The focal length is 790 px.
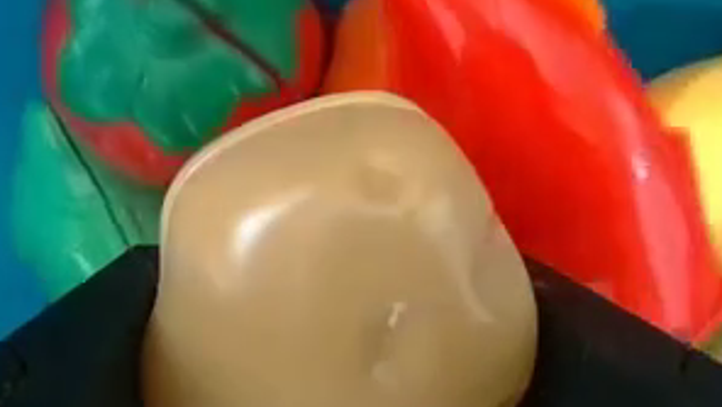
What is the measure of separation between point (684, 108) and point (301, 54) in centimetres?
7.4

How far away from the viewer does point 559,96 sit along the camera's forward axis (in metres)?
0.099

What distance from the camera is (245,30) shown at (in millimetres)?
109

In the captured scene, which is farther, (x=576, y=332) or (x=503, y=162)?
(x=503, y=162)

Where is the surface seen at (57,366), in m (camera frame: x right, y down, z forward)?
(-0.027, 0.015, 0.069)

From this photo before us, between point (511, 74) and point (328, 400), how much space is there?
1.85 inches

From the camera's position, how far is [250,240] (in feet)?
0.239

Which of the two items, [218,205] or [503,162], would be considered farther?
[503,162]

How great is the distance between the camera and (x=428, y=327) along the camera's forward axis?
0.250 ft

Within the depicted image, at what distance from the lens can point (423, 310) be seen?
76 millimetres

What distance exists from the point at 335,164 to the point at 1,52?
6.8cm

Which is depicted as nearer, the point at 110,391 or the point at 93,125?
the point at 110,391

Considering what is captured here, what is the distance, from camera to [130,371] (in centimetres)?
7.7

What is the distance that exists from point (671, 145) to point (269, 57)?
0.174 ft

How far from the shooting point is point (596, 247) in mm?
103

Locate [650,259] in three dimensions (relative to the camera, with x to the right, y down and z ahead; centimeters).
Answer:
(3.4, 0.7, 10.2)

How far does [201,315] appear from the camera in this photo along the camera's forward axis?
7.4 cm

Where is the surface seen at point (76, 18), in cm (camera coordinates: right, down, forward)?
(-4.1, -2.7, 10.8)

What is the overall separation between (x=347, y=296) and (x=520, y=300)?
1.8 centimetres

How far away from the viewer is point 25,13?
0.114 metres

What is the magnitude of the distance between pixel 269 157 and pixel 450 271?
0.066ft
